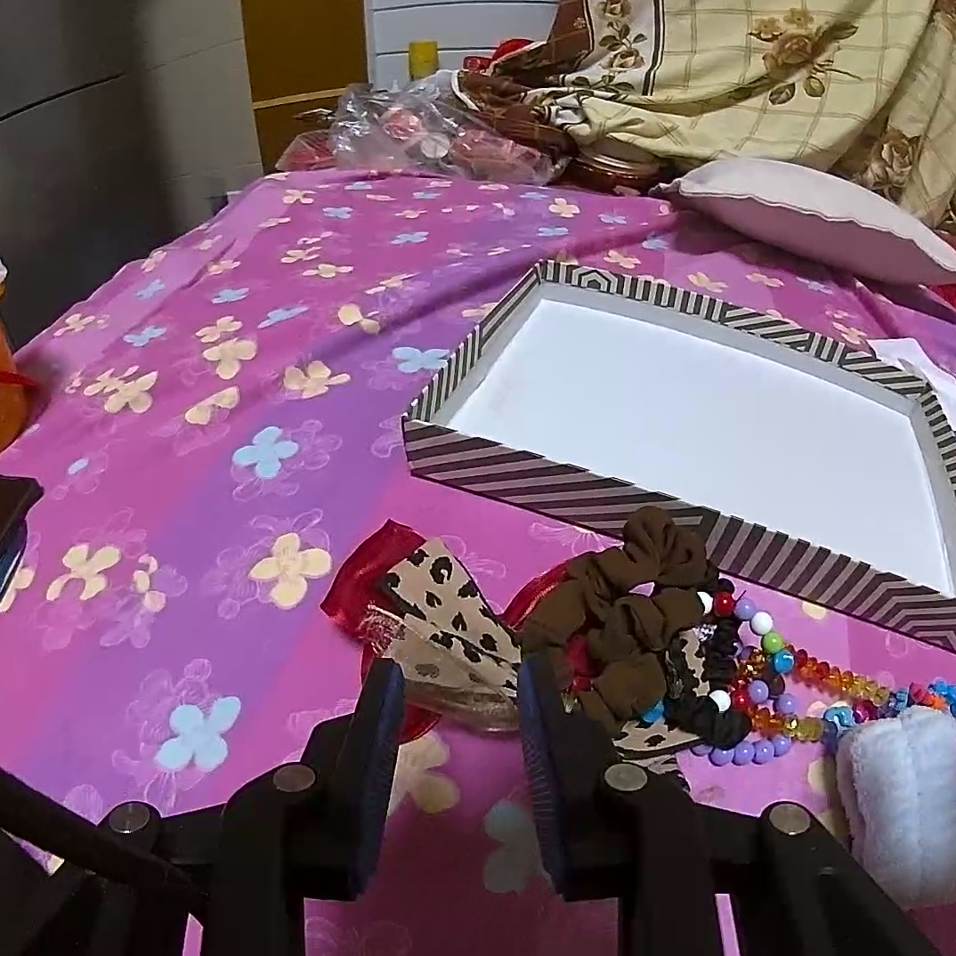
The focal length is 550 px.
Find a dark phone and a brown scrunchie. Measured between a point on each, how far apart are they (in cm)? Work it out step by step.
Dark phone: pixel (14, 496), depth ≈ 27.1 cm
Brown scrunchie: pixel (657, 552), depth ≈ 17.3 cm
Offset across the image ≈ 36.1 cm
Depth offset = 27.1 - 17.3 = 9.8 cm
Straight-line distance = √(offset across the image² + depth offset²) = √(36.1² + 9.8²) = 37.4 cm
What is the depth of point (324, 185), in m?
0.665
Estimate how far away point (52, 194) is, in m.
0.744
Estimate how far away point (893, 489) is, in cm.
27.3
